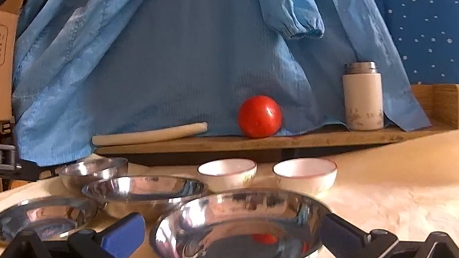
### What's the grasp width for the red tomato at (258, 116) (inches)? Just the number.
2.8

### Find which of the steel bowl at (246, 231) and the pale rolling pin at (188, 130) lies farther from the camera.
pale rolling pin

